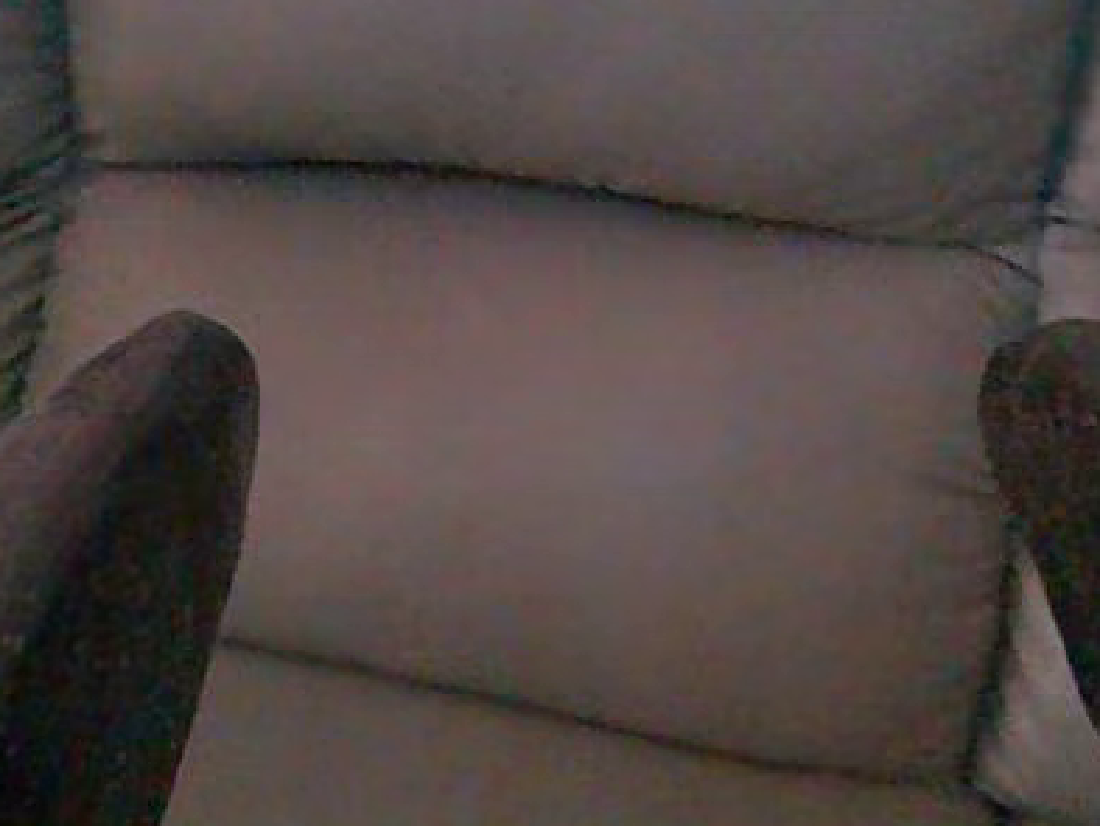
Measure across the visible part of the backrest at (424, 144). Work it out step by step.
True size ≈ 51.5 cm
Opposite edges: (81, 114), (1037, 198)
Apparent size = √((1037 − 81)² + (198 − 114)²) = 960 px
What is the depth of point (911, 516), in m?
0.536
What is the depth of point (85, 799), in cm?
6.6
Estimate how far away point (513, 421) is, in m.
0.565
